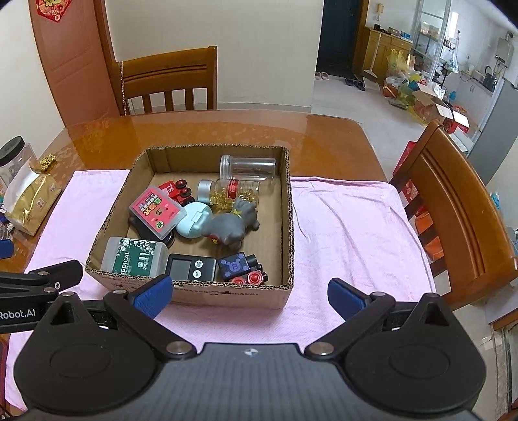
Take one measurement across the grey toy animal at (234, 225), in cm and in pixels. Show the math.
Actual span ≈ 7.3 cm
Endpoints: (213, 242), (256, 209)
Span in the image = sqrt((256 - 213)^2 + (242 - 209)^2) = 54 px
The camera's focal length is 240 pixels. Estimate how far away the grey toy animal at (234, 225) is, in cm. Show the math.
Depth = focal length * actual span / span in the image = 240 * 7.3 / 54 = 32.4 cm
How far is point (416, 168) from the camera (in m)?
0.47
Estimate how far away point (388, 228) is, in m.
0.37
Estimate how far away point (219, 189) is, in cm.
35.5
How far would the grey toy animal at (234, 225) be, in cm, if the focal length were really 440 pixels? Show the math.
Depth = focal length * actual span / span in the image = 440 * 7.3 / 54 = 59.5 cm
